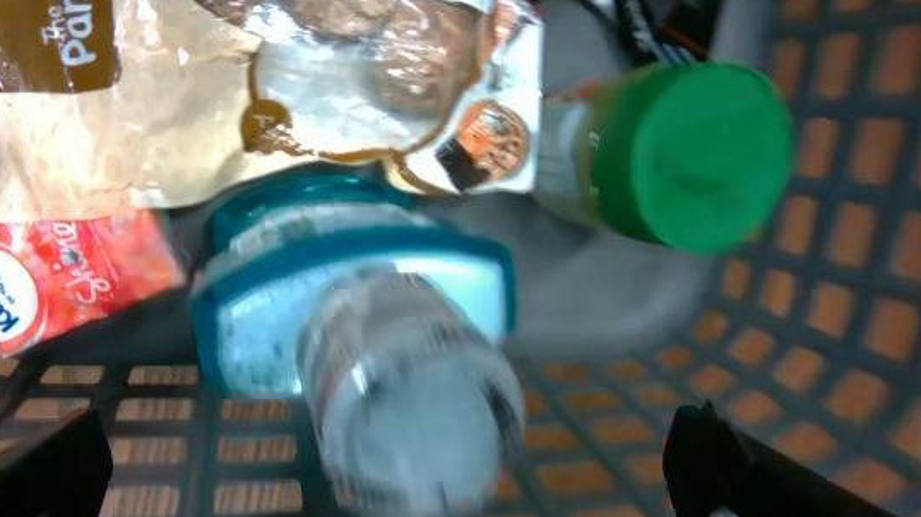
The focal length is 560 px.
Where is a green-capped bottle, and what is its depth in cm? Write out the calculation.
Pixel: (692, 158)
Edges: (663, 65), (663, 243)
Span in the image = 243 - 65 = 178 px
Actual span ≈ 6.1 cm
Depth = focal length · actual span / span in the image = 560 · 6.1 / 178 = 19.2 cm
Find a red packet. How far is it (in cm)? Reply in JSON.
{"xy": [48, 278], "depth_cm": 19.7}
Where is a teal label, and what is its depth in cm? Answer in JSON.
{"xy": [249, 331], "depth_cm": 11.2}
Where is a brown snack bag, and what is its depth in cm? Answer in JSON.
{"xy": [185, 53], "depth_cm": 18.8}
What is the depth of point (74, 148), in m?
0.187
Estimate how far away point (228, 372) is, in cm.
11.5
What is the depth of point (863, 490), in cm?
19.4
